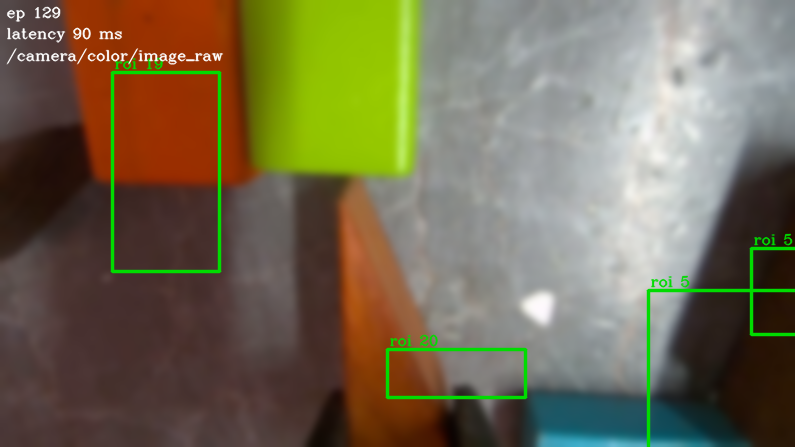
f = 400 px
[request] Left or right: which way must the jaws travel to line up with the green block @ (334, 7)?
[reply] Left.
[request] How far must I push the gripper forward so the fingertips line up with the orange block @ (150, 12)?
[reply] 0.9 cm.
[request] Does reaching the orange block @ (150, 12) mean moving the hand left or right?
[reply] Left.
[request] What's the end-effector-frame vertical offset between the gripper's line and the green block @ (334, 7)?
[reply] Up by 8.2 cm.
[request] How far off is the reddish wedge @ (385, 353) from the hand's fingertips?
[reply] 2.7 cm.
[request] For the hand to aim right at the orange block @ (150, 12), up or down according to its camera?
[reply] Up.
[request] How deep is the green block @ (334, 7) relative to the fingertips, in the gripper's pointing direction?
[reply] 0.8 cm.
